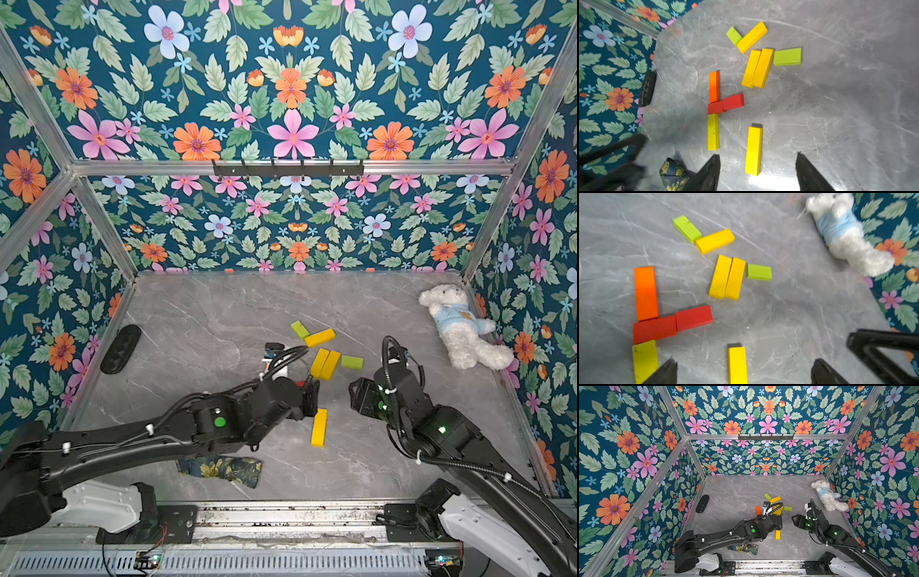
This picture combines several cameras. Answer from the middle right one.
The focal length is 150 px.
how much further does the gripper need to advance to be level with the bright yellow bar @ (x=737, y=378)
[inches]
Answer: about 3.7in
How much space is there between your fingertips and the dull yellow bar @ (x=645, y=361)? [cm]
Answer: about 20.1cm
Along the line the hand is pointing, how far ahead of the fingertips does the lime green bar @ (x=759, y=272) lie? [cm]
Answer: about 26.3cm
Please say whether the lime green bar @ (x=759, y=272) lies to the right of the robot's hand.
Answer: yes
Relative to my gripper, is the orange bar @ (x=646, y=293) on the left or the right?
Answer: left
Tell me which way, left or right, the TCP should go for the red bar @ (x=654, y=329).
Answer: left
